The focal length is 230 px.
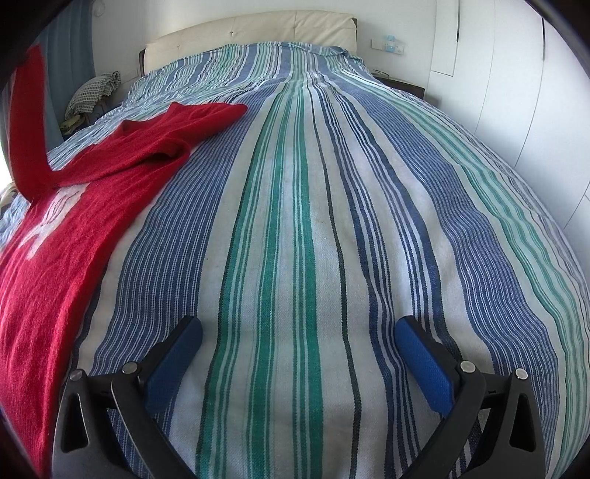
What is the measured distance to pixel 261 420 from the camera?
0.06 meters

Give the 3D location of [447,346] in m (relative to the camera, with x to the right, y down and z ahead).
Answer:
(0.066, 0.041, 0.077)

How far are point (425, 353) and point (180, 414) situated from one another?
0.314 feet

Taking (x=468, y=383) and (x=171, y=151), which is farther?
(x=171, y=151)

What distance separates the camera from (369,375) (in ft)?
0.24

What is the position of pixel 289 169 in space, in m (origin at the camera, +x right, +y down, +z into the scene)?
(-0.006, -0.064, 0.165)

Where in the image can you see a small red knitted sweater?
(74, 220)

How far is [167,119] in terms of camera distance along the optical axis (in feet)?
0.89

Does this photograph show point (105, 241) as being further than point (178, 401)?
Yes

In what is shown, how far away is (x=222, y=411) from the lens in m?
0.07

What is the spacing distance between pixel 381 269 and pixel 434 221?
0.182 feet

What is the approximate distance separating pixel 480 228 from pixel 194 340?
0.18 metres

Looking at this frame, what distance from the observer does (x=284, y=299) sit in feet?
0.32

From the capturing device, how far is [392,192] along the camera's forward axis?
0.14 m

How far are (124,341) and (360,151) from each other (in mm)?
215

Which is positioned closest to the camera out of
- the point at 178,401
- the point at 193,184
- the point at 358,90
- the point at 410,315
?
the point at 178,401

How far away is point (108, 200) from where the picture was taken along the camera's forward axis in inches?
5.53

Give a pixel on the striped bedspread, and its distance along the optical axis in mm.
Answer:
[295,240], 119 mm

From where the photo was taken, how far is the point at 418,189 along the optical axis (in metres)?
0.14

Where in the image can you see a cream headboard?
(257, 26)

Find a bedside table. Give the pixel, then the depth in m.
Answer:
(401, 85), 1.029 m
